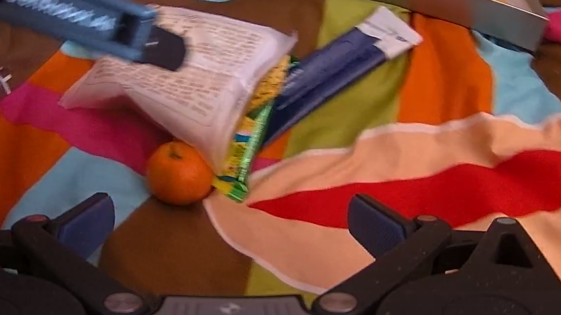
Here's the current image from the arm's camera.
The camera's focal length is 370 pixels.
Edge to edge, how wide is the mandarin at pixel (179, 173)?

3.7 centimetres

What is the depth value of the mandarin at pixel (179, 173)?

18.2 centimetres

